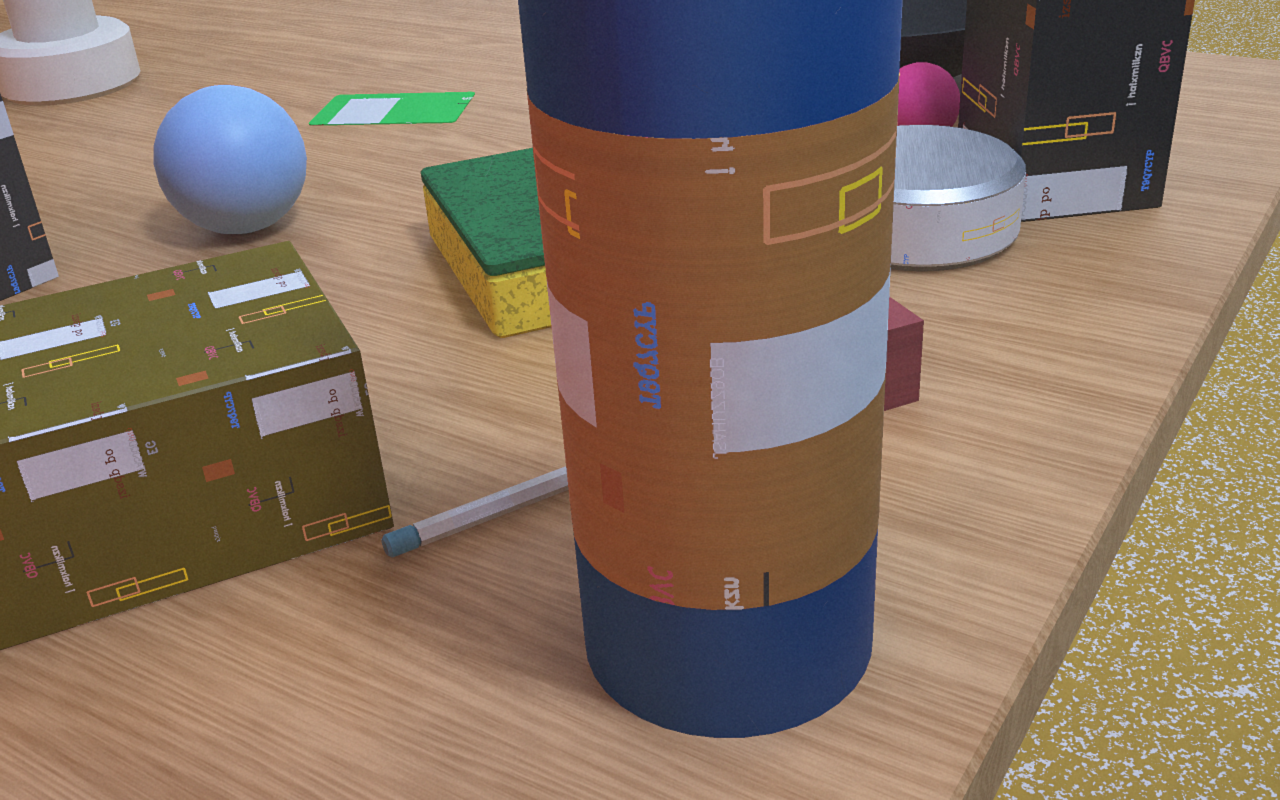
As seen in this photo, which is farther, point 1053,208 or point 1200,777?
point 1200,777

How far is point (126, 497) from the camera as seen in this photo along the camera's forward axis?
34.7 centimetres

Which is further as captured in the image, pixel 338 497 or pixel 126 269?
pixel 126 269

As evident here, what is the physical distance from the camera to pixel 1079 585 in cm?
35.8

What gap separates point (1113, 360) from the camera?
452mm

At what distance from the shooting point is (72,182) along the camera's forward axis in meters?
0.671

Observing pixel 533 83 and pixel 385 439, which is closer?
pixel 533 83

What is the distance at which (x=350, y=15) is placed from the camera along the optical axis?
3.099ft

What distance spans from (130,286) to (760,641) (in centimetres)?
23.5

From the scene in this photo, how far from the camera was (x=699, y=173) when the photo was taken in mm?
235

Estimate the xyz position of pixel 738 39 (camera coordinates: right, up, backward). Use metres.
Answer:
(0.017, 0.063, -0.223)

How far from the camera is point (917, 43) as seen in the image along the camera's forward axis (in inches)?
25.75

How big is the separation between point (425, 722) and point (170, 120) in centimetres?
35.0

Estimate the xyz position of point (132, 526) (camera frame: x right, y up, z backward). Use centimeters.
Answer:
(-13.9, -3.5, -35.2)

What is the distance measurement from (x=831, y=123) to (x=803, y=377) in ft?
0.172

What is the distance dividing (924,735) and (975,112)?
363 mm

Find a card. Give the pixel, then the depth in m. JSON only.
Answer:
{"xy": [393, 108], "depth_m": 0.745}

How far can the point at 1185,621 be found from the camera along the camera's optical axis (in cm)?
123.9
